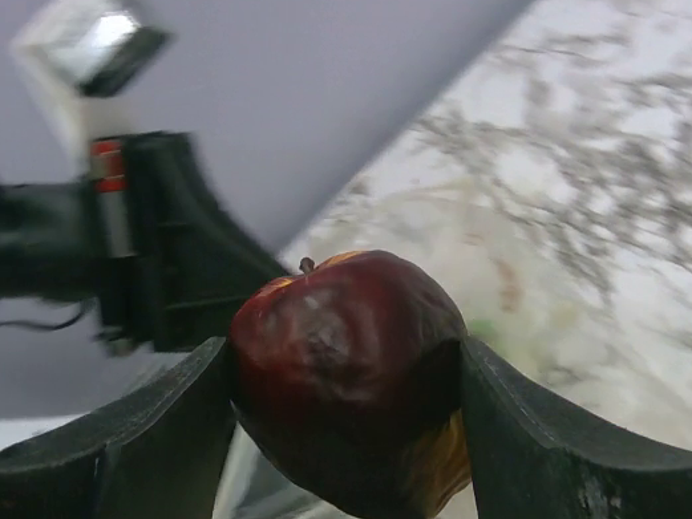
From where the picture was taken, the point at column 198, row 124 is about 62.4 centimetres away.
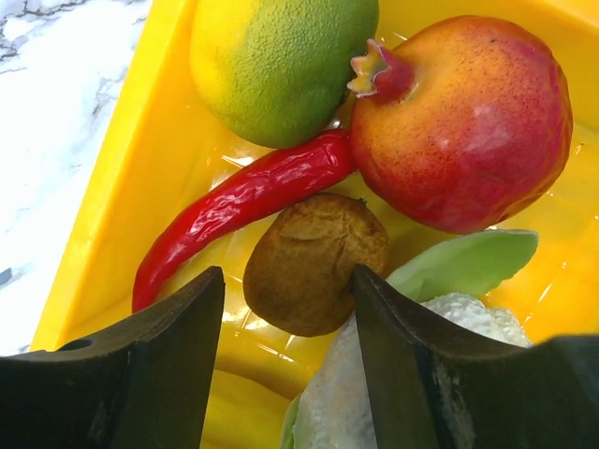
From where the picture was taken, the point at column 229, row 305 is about 19.9 centimetres away.
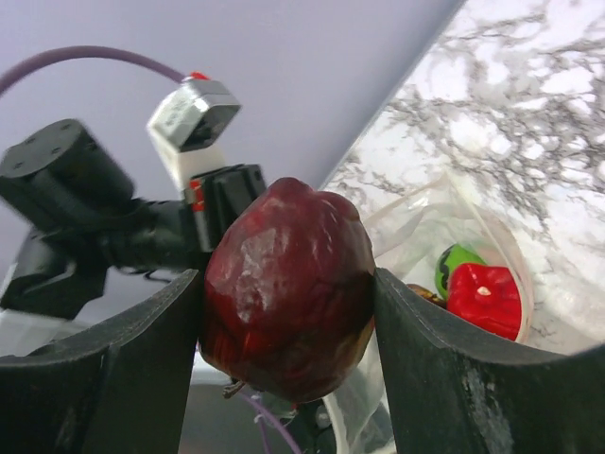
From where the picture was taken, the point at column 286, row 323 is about 11.9 centimetres away.
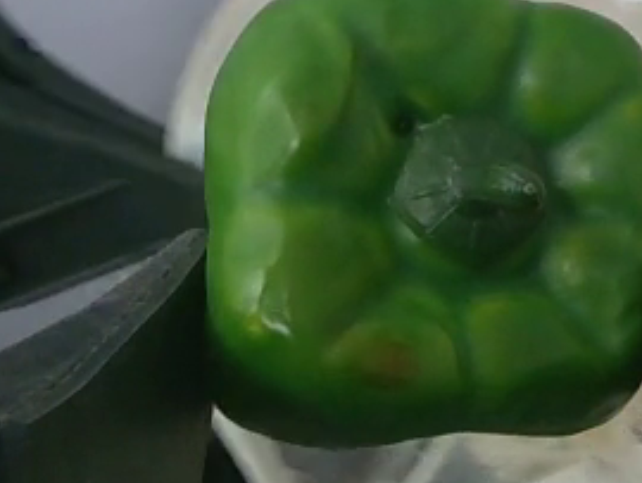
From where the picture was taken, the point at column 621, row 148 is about 11.8 centimetres away.
